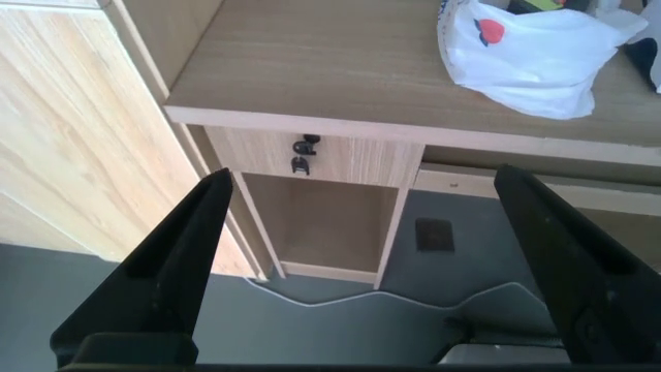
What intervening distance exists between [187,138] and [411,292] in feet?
2.484

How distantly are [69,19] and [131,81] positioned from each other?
0.252 ft

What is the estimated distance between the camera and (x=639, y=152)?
0.376 meters

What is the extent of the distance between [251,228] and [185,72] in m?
0.421

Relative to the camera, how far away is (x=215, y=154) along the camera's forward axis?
1.828 ft

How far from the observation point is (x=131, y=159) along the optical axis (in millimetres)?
531

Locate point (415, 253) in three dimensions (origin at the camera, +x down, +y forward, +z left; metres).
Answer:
(0.191, 1.047, -0.270)

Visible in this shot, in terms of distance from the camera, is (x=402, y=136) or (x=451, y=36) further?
(x=402, y=136)

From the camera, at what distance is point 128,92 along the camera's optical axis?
0.407 meters

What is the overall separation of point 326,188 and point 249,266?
12.88 inches

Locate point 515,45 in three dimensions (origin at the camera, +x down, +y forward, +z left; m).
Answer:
(-0.137, 0.316, -0.176)

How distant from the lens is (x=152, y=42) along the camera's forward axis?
0.384 metres

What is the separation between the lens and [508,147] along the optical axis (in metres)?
0.391

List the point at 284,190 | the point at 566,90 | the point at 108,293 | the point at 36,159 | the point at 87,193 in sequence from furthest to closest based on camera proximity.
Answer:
the point at 284,190
the point at 87,193
the point at 36,159
the point at 566,90
the point at 108,293

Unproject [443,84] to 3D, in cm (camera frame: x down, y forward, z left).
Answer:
(-13.5, 42.3, -14.4)

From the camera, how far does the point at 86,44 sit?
35.7cm

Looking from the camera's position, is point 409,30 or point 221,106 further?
point 409,30

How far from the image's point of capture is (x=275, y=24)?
50.2 centimetres

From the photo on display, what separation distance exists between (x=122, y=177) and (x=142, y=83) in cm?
25.3

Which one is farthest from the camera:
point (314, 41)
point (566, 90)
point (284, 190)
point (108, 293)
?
point (284, 190)

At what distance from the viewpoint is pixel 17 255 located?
111.4 cm

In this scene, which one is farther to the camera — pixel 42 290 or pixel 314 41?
pixel 42 290

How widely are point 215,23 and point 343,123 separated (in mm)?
276
